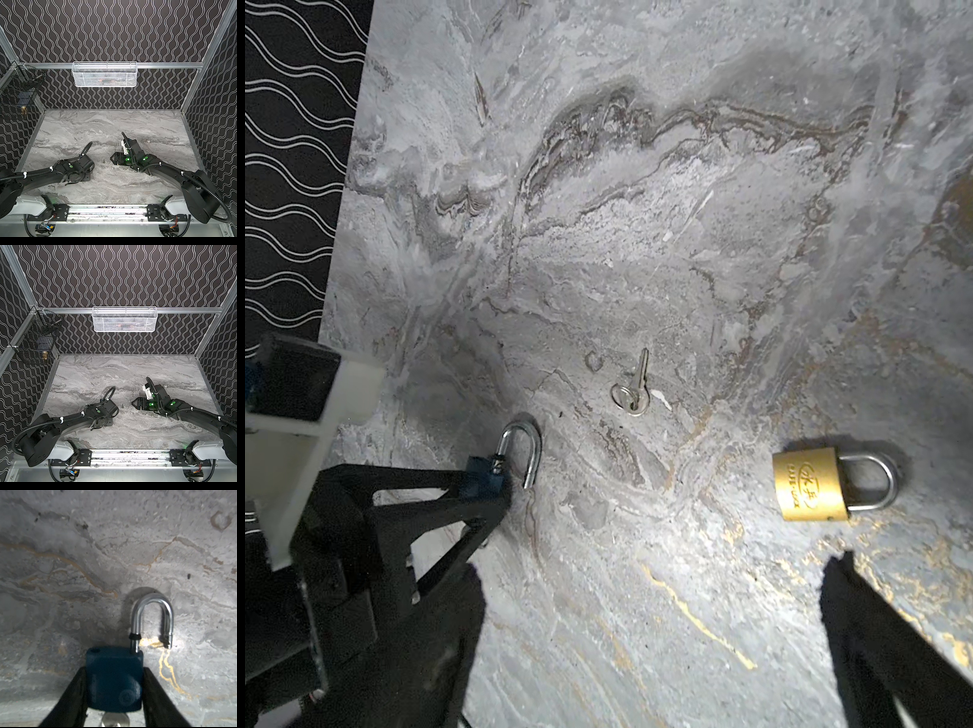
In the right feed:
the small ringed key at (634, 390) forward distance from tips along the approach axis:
0.121 m
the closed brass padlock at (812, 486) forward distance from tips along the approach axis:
0.052 m
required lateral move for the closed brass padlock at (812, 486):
Right
